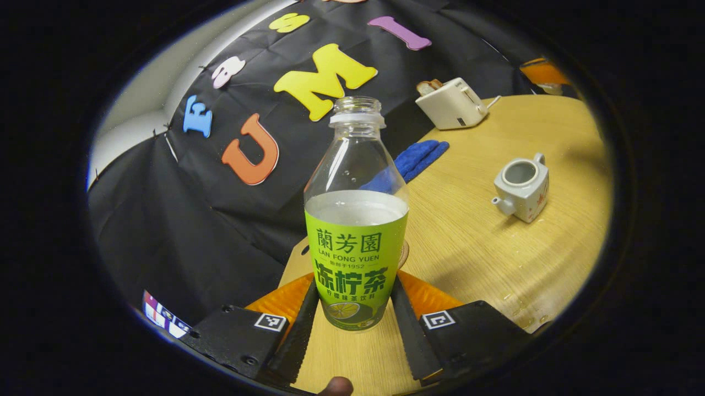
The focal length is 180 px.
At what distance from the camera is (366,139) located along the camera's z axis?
0.091m

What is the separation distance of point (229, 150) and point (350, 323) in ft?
2.924

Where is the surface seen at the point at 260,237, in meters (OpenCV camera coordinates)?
(-0.478, 0.210, 0.805)

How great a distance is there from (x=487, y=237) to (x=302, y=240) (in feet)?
2.603

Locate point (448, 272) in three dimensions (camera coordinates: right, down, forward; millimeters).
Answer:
(119, 100, 180)

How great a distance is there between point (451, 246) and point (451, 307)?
15.8 cm

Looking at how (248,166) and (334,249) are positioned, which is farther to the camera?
(248,166)

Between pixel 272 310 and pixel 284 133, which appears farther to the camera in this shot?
pixel 284 133

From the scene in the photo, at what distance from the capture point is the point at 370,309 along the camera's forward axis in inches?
4.07

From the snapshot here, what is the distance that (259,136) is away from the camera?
636 millimetres

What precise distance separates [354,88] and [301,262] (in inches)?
29.76

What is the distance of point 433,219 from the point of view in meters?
0.280

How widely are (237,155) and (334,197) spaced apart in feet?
2.685

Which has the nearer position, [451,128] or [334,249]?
[334,249]

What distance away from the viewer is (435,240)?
0.242 m

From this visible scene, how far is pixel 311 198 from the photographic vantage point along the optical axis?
0.090 m

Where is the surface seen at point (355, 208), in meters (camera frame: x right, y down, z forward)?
(0.001, 0.003, 0.082)

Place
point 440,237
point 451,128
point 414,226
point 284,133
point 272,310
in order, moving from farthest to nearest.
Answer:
1. point 284,133
2. point 451,128
3. point 414,226
4. point 440,237
5. point 272,310

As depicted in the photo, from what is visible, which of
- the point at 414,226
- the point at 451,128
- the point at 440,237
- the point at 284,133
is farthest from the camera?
the point at 284,133

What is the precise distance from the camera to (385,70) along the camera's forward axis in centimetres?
51.2

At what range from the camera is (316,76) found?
52.3 cm

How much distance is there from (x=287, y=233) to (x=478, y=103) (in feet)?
3.206

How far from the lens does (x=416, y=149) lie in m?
0.494
